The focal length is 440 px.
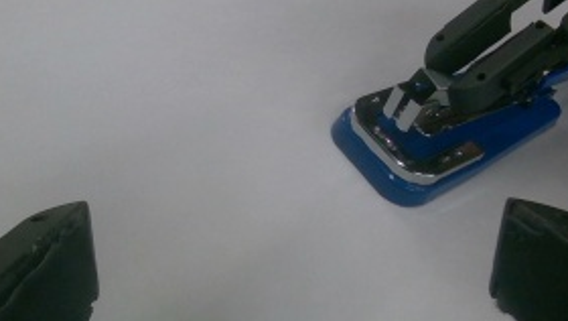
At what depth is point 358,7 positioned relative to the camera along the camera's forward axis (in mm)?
310

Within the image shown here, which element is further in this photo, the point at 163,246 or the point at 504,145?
the point at 504,145

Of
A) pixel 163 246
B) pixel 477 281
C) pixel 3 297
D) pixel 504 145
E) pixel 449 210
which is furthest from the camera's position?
pixel 504 145

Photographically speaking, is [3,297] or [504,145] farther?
[504,145]

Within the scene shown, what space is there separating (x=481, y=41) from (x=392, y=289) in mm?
109

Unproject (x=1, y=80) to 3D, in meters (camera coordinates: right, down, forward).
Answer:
(-0.130, -0.037, 0.194)

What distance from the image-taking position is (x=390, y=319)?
0.160 m

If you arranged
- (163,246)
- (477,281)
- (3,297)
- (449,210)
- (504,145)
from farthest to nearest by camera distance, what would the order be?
(504,145), (449,210), (477,281), (163,246), (3,297)

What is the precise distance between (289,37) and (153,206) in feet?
0.473

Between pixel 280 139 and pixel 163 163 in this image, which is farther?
pixel 280 139

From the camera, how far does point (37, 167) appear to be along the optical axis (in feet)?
0.551

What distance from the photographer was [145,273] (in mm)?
150

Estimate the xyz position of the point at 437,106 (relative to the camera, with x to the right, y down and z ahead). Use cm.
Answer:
(6.4, -2.2, 19.2)

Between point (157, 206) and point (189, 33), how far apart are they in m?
0.120

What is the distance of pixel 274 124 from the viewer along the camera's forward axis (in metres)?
0.215

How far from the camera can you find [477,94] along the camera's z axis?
17.9cm

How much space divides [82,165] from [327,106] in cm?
12.3

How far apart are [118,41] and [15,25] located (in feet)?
0.173

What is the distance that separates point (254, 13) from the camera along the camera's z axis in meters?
0.277

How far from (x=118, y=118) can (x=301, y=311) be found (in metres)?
0.116

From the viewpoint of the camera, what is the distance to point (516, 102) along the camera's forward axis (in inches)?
9.33

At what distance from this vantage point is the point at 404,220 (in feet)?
0.634

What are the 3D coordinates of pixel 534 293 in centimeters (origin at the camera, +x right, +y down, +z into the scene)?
(4.6, 2.5, 8.4)
